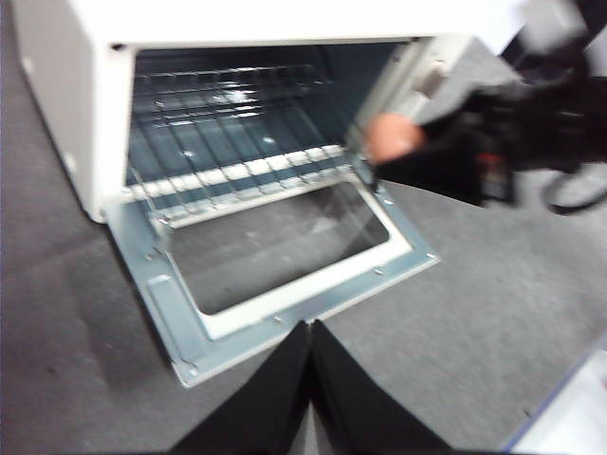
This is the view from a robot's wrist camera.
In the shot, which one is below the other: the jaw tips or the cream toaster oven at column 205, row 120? The jaw tips
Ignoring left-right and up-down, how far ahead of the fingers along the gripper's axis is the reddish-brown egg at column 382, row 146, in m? ~0.281 m
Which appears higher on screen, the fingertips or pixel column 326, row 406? The fingertips
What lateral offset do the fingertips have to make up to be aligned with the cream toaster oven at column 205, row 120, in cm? 11.9 cm to the left
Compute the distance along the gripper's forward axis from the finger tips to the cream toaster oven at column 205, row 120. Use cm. ~39.1 cm
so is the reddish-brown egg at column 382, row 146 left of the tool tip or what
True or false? False
